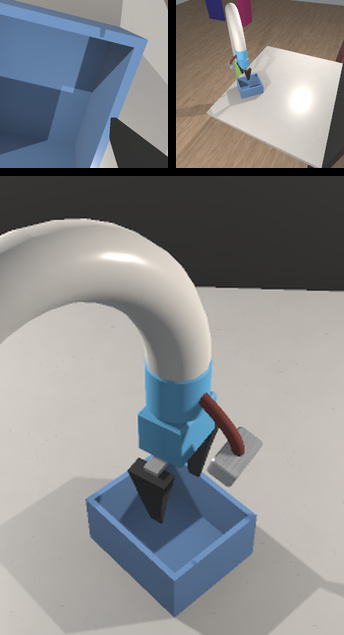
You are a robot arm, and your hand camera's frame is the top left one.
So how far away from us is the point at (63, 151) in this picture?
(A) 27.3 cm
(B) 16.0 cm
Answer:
(A) 27.3 cm
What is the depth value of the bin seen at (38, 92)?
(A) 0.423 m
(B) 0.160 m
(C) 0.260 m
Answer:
(C) 0.260 m
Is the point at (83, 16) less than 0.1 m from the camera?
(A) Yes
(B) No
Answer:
(B) No
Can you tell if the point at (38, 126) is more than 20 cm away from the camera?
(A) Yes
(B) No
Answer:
(A) Yes
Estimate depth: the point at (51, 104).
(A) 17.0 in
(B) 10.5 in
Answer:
(B) 10.5 in
